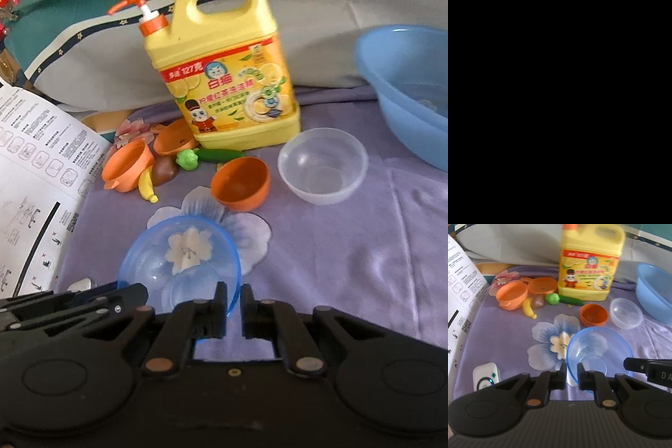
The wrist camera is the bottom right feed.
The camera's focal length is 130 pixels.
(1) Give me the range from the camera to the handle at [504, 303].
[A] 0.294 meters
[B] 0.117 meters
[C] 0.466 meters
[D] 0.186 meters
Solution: [A]
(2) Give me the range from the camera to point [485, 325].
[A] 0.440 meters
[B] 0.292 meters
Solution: [B]
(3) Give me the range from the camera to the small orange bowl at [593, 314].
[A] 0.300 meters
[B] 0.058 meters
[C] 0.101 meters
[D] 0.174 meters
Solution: [A]
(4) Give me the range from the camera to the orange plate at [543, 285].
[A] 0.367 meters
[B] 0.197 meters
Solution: [A]
